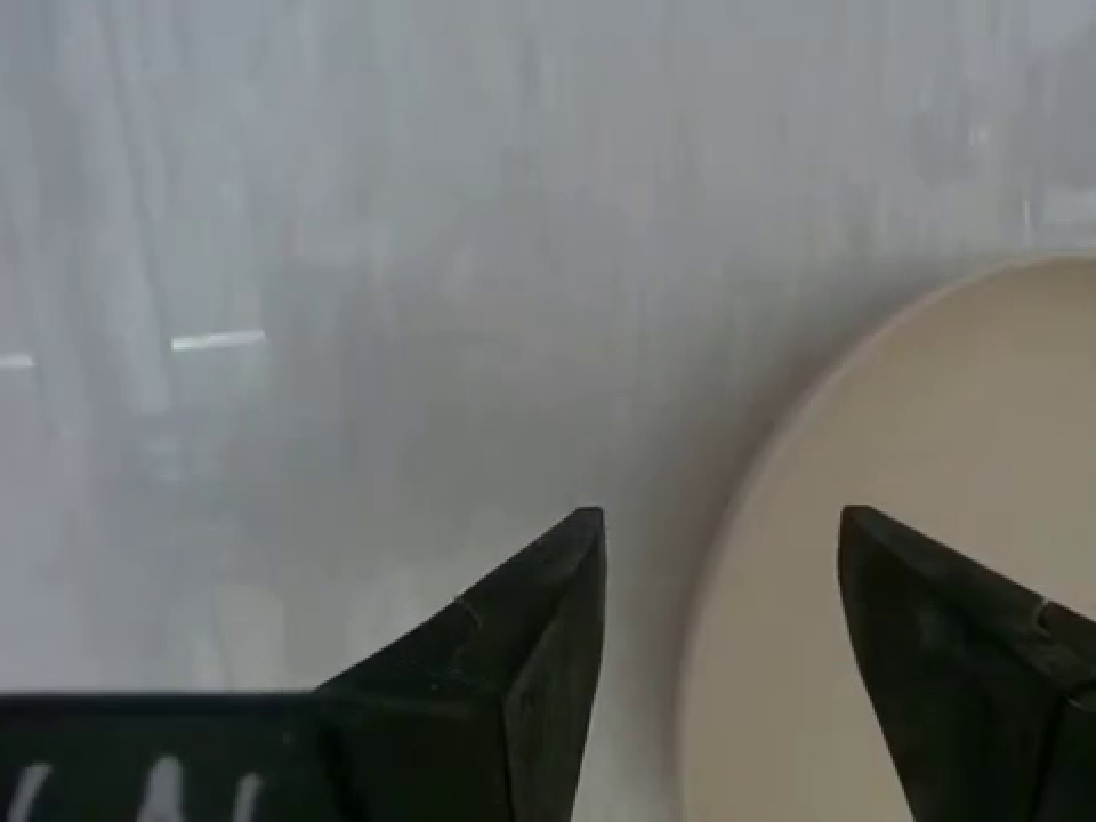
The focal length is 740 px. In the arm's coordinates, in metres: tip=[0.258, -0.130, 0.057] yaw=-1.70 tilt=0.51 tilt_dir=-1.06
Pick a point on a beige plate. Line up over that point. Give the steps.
Beige plate: pixel (1056, 418)
Spot straight below the gripper: (584, 488)
Error right in the picture ≈ 0.149 m
Error up in the picture ≈ 0.013 m
Picture right, in the arm's axes = (cos(yaw), sin(yaw)) = (cos(-1.70), sin(-1.70)) = (-0.129, -0.992)
Picture up, in the arm's axes = (-sin(yaw), cos(yaw)) = (0.992, -0.129)
Move = error right × picture right + error up × picture up = 0.149 × (-0.129, -0.992) + 0.013 × (0.992, -0.129) = (-0.006, -0.149) m
New position = tip + move = (0.258, -0.130) + (-0.006, -0.149) = (0.252, -0.279) m
Length of the move = √((-0.006)² + (-0.149)²) = 0.149 m
Lined up before moving (within 0.02 m)? 0.149 ≥ 0.02, so no
